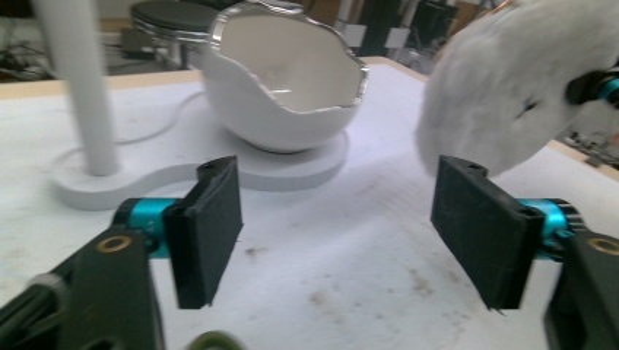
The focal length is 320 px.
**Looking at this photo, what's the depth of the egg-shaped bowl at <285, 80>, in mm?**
The distance from the camera to the egg-shaped bowl at <285, 80> is 315 mm.

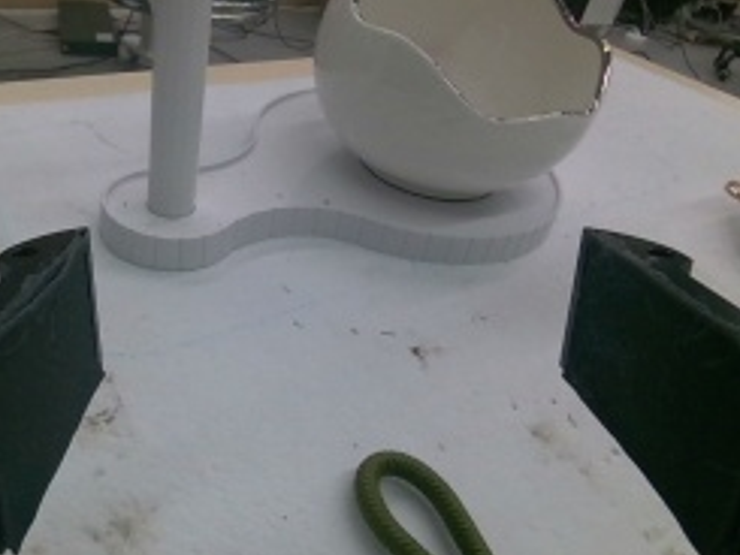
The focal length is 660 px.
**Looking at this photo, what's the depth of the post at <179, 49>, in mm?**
The distance from the camera to the post at <179, 49> is 225 mm.

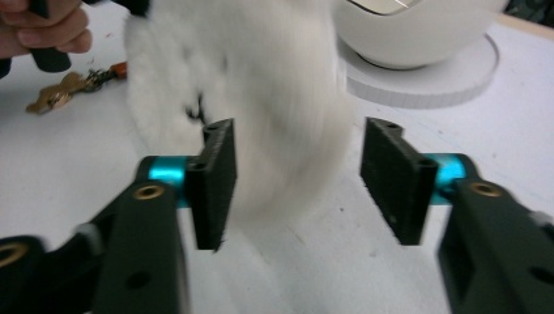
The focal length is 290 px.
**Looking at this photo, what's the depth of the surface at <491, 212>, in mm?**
The distance from the camera to the surface at <491, 212> is 64 mm.

